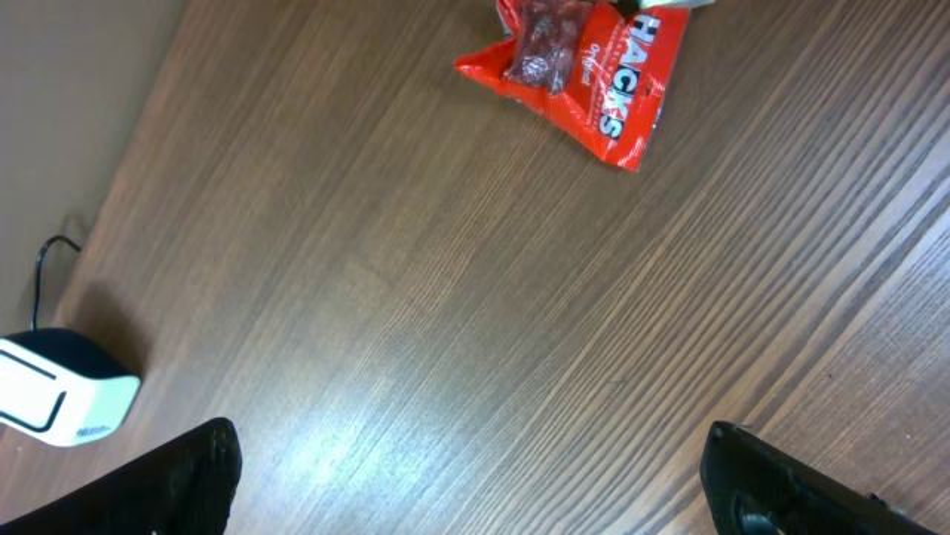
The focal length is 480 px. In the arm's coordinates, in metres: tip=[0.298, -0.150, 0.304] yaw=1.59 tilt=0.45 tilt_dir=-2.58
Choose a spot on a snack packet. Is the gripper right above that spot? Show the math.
Snack packet: pixel (582, 64)
Going straight down, the gripper lands at: (563, 290)
Gap right in the picture ≈ 0.014 m
Gap up in the picture ≈ 0.170 m
Picture right, in the arm's axes = (cos(yaw), sin(yaw)) = (cos(1.59), sin(1.59)) = (-0.019, 1.000)
Picture up, in the arm's axes = (-sin(yaw), cos(yaw)) = (-1.000, -0.019)
Move = gap right · picture right + gap up · picture up = 0.014 · (-0.019, 1.000) + 0.170 · (-1.000, -0.019) = (-0.170, 0.011) m
Target = tip + move = (0.298, -0.150) + (-0.170, 0.011) = (0.128, -0.139) m
Length of the move = √((-0.170)² + 0.011²) = 0.170 m
Lined up (within 0.02 m)? 0.170 ≥ 0.02, so no
